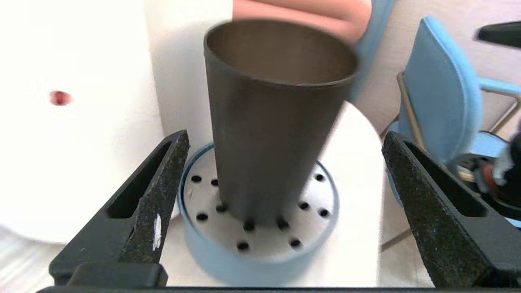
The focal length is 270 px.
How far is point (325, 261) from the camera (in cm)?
22.9
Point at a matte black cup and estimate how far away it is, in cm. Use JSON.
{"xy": [281, 66], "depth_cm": 16.8}
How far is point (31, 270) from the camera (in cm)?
20.0
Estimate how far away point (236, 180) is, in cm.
16.6
